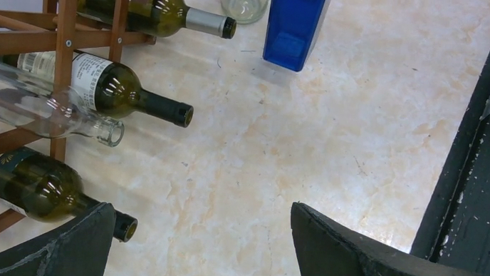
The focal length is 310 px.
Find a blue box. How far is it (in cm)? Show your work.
Position in the image: (297, 16)
Endpoints: (268, 20), (317, 37)
Span in the image = sqrt((317 - 268)**2 + (37 - 20)**2) = 52 px
Real span ~ 6.5 cm
Depth = focal length * real span / span in the image = 310 * 6.5 / 52 = 38.8 cm
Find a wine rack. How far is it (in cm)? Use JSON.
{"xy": [41, 38], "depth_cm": 32.2}
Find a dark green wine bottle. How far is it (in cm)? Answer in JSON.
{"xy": [157, 17], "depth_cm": 44.0}
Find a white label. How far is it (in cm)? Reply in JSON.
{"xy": [37, 62], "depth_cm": 39.4}
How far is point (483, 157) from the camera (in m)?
0.415
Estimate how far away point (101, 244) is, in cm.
12.9
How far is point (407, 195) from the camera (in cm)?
40.8
